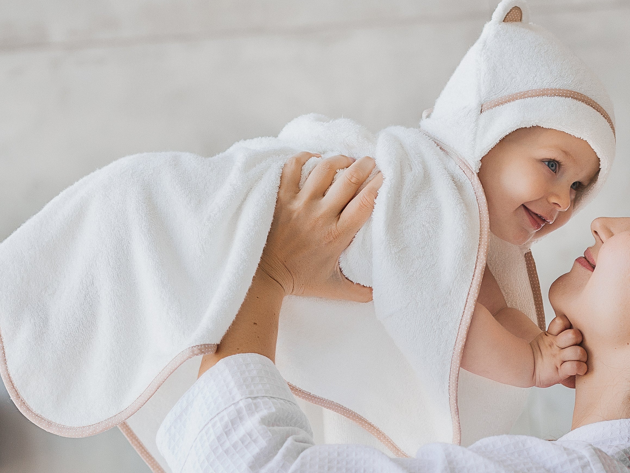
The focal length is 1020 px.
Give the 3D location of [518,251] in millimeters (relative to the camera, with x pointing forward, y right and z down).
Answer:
(1243, 250, 18)

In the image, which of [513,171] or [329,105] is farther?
[329,105]

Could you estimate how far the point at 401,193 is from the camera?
3.66 ft

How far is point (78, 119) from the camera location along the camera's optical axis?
2.83 m

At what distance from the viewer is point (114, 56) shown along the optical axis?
285 cm

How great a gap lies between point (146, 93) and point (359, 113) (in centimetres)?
57

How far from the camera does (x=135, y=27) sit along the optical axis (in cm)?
286

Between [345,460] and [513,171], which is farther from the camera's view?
[513,171]

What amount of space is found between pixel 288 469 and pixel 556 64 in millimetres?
605

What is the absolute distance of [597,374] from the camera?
1.10 metres

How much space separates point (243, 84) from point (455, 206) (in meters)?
1.76

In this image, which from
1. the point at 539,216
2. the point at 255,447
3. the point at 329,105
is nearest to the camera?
the point at 255,447

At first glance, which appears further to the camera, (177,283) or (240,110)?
(240,110)

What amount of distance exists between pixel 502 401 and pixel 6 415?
1.83 meters

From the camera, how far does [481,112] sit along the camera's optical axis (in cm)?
118

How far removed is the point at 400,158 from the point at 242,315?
0.89 ft

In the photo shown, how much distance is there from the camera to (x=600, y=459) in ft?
3.04

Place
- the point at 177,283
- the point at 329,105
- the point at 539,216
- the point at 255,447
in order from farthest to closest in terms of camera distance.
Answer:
the point at 329,105 > the point at 539,216 > the point at 177,283 > the point at 255,447

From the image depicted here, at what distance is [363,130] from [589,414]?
1.36 feet

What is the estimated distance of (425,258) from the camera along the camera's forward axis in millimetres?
1100

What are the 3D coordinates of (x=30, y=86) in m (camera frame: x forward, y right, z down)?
(2.86, -0.75, -0.39)

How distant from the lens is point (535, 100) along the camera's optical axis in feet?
3.81

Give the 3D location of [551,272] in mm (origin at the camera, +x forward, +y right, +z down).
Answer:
(2500, 586, 87)
